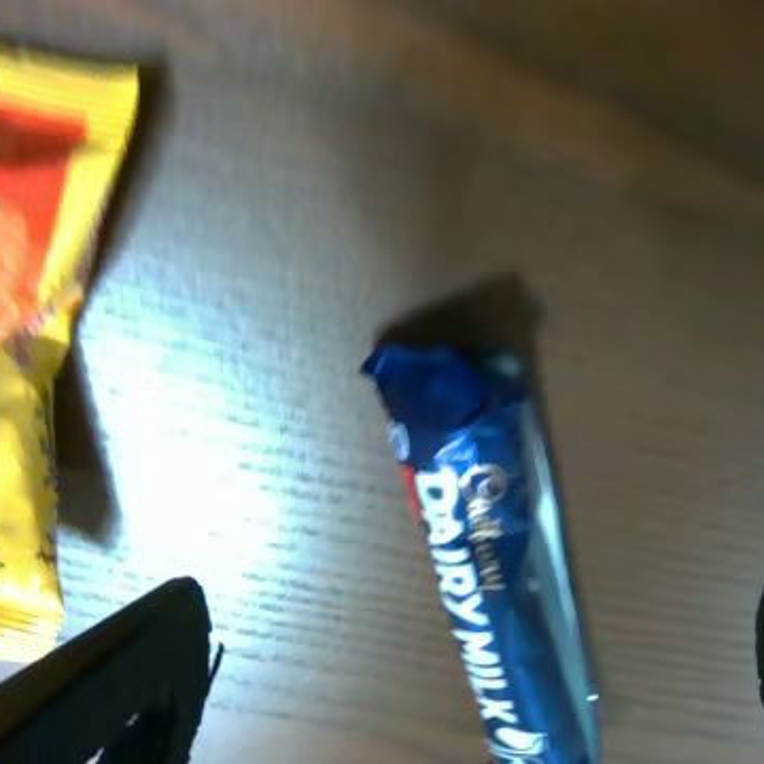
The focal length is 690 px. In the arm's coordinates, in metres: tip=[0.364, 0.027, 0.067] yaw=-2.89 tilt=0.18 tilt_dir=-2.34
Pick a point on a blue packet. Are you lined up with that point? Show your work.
Blue packet: pixel (467, 433)
Where the gripper would land: (433, 456)
Gap right in the picture ~ 0.008 m
Gap up in the picture ~ 0.005 m
Picture right, in the arm's axes = (cos(yaw), sin(yaw)) = (cos(-2.89), sin(-2.89)) = (-0.969, -0.249)
Picture up, in the arm's axes = (-sin(yaw), cos(yaw)) = (0.249, -0.969)
Move = gap right * picture right + gap up * picture up = 0.008 * (-0.969, -0.249) + 0.005 * (0.249, -0.969) = (-0.007, -0.007) m
New position = tip + move = (0.364, 0.027) + (-0.007, -0.007) = (0.357, 0.020) m
Length of the move = sqrt((-0.007)**2 + (-0.007)**2) = 0.010 m
Lined up (within 0.02 m)? 0.010 < 0.02, so yes
